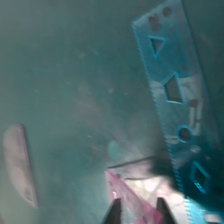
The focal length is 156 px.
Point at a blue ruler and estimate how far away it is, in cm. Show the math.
Location: (175, 80)
Opposite edges: (165, 140), (216, 126)
Span in pixels = √((216 − 165)² + (140 − 126)²) = 53 px
Real span ≈ 3.2 cm
Depth = focal length × real span ÷ span in pixels = 156 × 3.2 ÷ 53 = 9.4 cm
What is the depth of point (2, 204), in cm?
26.1
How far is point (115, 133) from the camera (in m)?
0.124
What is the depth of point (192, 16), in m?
0.085
